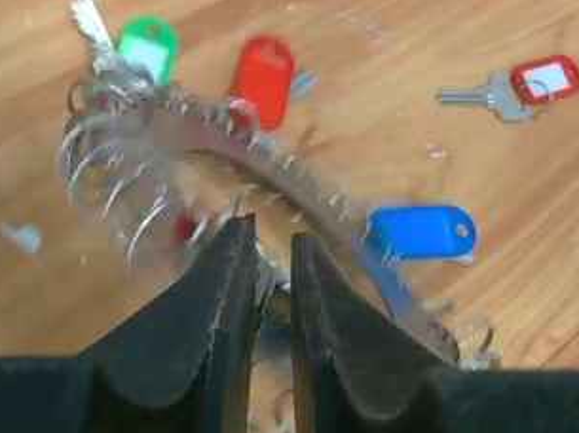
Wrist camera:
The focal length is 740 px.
Relative to the silver key seen at (498, 94), is the blue-tagged key seen at (418, 232) up or down in the image? -> down
Which direction, right or left, would a robot push the blue-tagged key seen at (418, 232) to get it to the red-tagged key seen at (266, 61)? -> left
Is the red-tagged key seen at (266, 61) too wide to fit in a gripper that opens to 2 inches? -> no
To reach the silver key seen at (498, 94), which way would the red-tagged key seen at (266, 61) need to slide across the image, right or left? -> right
Given a 0.4 inches finger opening, is the blue-tagged key seen at (418, 232) too wide? -> yes
Quick one: in the image, is the blue-tagged key seen at (418, 232) down or up from the red-tagged key seen at (266, 61)? -> down
